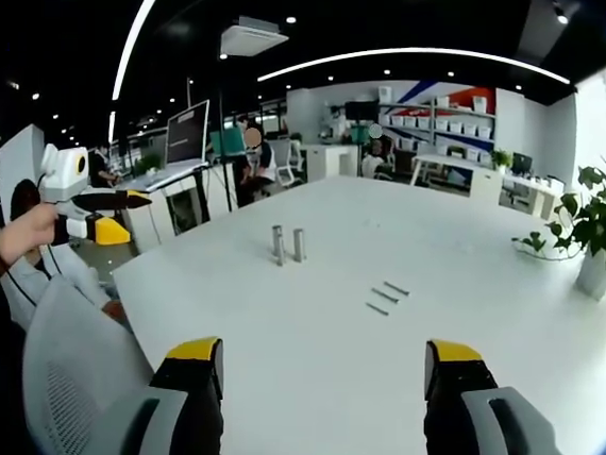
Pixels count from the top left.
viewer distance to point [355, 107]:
372 cm
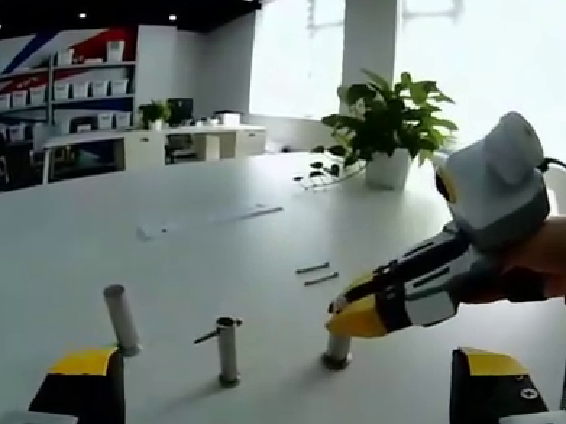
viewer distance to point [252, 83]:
432 cm
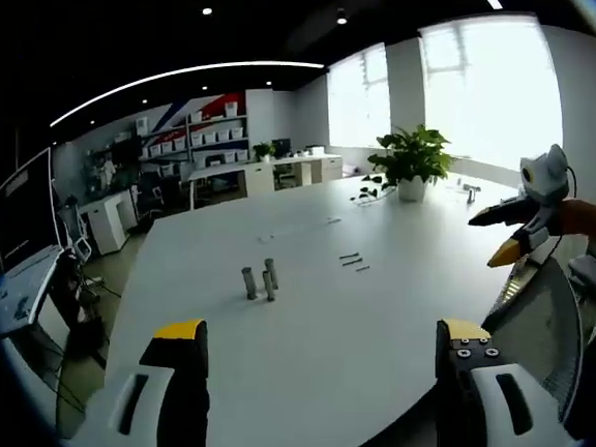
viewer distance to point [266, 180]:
315 cm
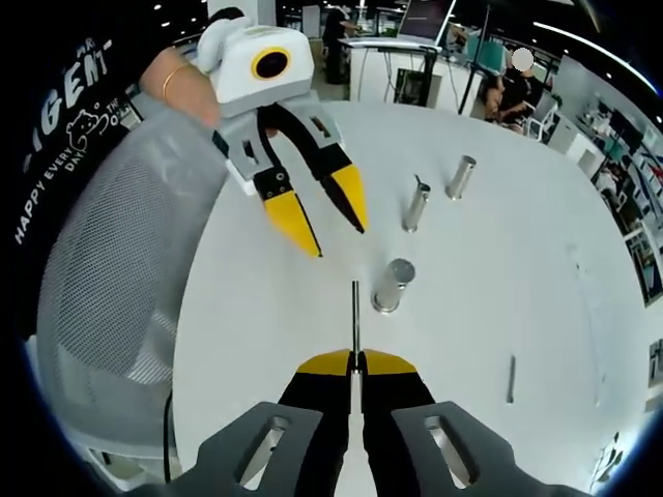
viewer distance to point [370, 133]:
36 cm
